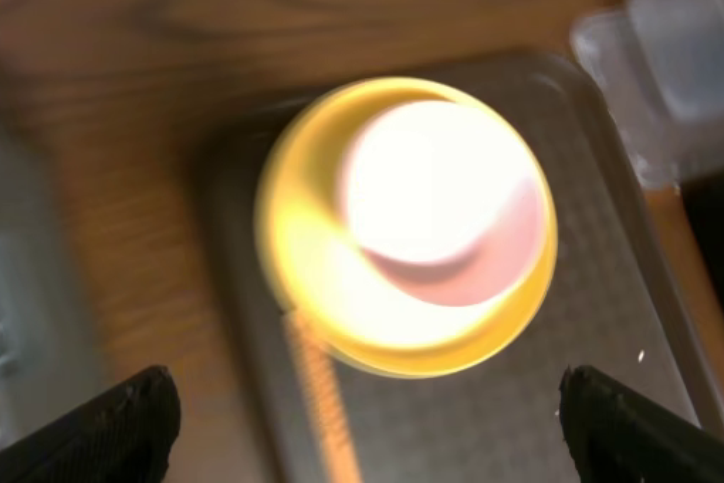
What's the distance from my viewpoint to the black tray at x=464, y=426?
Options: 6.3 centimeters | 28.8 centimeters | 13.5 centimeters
28.8 centimeters
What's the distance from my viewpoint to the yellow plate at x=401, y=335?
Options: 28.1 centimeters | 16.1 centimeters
28.1 centimeters
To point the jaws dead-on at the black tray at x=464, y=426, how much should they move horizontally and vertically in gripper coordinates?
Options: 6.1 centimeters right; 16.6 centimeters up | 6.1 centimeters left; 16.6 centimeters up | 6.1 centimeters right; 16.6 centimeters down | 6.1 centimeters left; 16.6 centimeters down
6.1 centimeters right; 16.6 centimeters down
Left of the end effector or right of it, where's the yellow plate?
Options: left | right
right
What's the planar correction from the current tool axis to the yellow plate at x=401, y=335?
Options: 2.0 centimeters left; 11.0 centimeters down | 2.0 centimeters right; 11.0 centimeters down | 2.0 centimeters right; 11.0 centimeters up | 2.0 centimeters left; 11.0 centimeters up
2.0 centimeters right; 11.0 centimeters down
